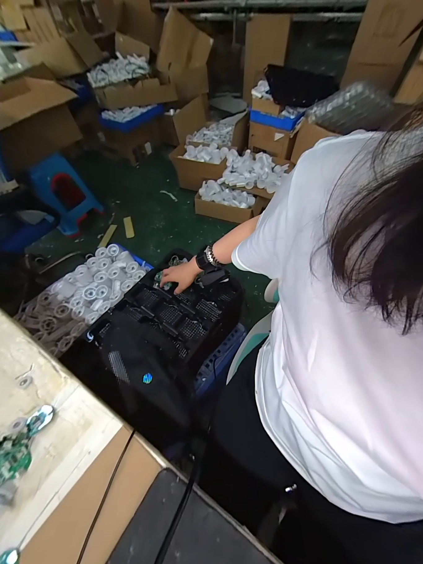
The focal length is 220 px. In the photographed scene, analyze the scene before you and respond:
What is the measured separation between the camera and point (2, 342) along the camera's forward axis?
1.296 feet

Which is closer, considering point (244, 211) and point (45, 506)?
point (45, 506)

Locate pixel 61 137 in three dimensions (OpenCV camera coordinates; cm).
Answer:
(-88.9, -85.4, 128.8)

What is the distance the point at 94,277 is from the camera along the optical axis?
949mm

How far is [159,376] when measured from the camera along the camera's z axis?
48.8 centimetres

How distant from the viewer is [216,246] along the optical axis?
1.661 ft

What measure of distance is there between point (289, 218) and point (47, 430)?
427 mm

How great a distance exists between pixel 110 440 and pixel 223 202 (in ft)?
4.742

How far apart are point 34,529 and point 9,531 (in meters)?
0.030

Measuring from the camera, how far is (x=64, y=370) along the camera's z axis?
0.362 meters

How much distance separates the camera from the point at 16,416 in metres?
0.324

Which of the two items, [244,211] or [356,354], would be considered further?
[244,211]

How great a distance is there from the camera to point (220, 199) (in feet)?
4.951

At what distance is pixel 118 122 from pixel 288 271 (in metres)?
2.309

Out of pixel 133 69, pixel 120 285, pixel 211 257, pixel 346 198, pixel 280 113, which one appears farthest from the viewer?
pixel 133 69

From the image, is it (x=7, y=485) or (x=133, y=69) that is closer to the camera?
(x=7, y=485)

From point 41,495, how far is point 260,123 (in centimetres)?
194.3

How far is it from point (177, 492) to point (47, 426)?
20.9cm

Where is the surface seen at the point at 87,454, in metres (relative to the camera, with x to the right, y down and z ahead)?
(-0.168, 0.234, 0.295)

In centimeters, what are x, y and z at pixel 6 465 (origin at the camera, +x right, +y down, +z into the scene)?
(-26.6, 23.9, 28.3)

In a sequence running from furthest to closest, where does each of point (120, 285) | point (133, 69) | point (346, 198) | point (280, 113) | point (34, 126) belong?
1. point (133, 69)
2. point (280, 113)
3. point (34, 126)
4. point (120, 285)
5. point (346, 198)

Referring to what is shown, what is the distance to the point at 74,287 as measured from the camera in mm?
937

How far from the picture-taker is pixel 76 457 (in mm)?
293
